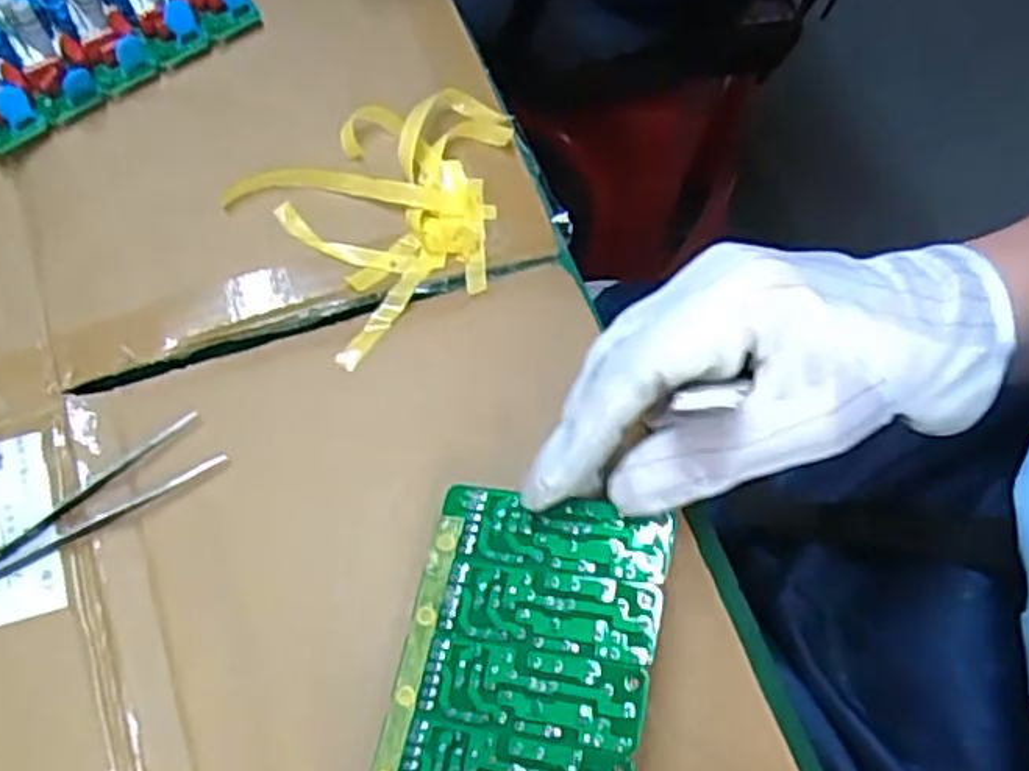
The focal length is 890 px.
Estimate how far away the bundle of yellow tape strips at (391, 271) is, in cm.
36.0
